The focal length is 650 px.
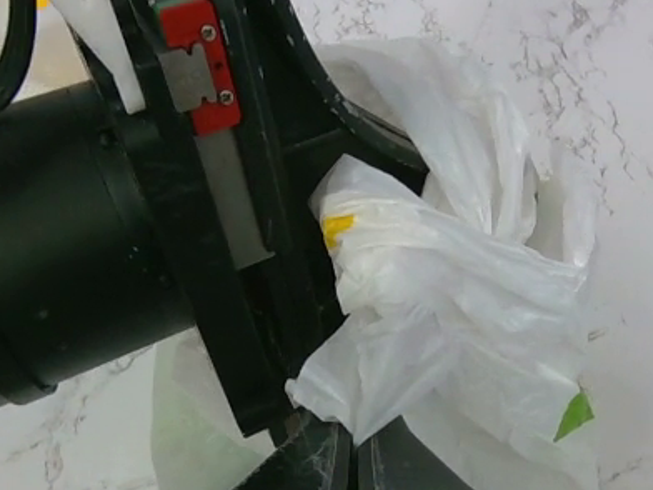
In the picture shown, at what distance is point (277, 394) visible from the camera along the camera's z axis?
0.463ft

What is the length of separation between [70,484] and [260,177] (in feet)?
1.097

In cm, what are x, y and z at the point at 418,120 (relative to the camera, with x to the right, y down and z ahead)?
(2.2, -2.9, 15.6)

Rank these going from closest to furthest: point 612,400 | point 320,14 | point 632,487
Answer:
point 632,487 → point 612,400 → point 320,14

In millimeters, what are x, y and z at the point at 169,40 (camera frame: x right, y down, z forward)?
(-23, -29, 99)

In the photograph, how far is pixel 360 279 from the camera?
0.135 m

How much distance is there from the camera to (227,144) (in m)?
0.112

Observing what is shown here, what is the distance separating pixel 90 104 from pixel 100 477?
1.021ft

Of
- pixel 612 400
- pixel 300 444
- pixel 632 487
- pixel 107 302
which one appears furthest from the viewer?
pixel 612 400

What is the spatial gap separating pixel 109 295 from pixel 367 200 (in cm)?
5.6

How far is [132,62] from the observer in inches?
3.88

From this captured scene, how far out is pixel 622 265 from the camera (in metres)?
0.407

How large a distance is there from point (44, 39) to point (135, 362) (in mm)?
219

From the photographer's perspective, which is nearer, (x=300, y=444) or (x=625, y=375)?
(x=300, y=444)

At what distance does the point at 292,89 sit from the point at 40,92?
470 millimetres

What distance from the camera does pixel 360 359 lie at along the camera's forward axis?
11.9 cm

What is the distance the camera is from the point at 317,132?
13.7 cm

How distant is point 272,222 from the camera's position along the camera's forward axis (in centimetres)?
12.2

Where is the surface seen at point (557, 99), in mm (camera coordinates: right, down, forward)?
(170, -107, 480)

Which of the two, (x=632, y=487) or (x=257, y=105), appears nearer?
(x=257, y=105)

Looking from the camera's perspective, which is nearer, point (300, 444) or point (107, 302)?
point (300, 444)

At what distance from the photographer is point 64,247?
121 millimetres

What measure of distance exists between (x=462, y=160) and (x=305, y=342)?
0.057m
